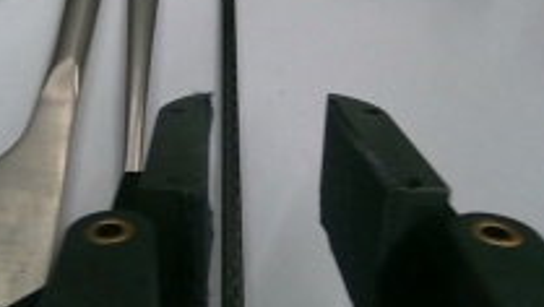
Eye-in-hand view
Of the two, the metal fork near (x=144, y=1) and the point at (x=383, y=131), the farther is the metal fork near (x=144, y=1).
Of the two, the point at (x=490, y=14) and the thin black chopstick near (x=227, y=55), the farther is the point at (x=490, y=14).
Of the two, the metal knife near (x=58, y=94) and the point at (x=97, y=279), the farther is the metal knife near (x=58, y=94).
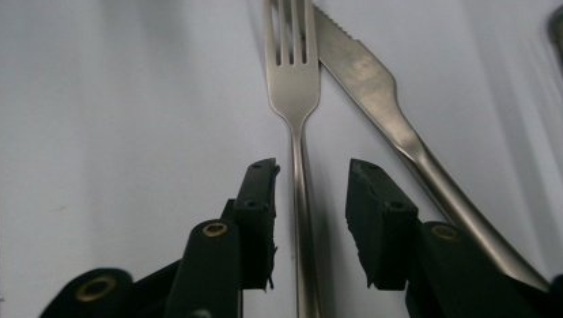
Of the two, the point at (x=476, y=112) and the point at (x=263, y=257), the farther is the point at (x=476, y=112).
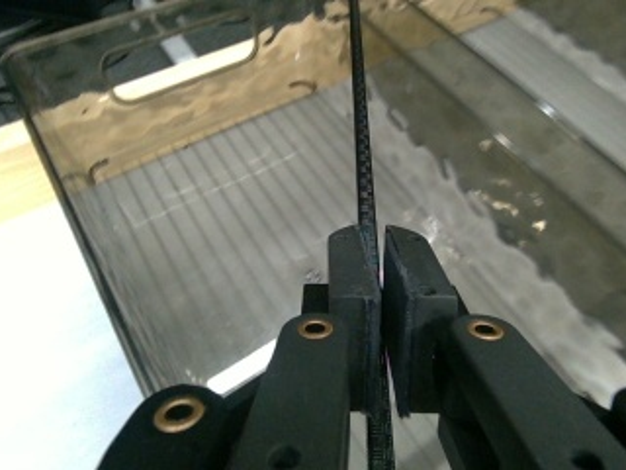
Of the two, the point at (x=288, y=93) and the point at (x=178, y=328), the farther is the point at (x=288, y=93).
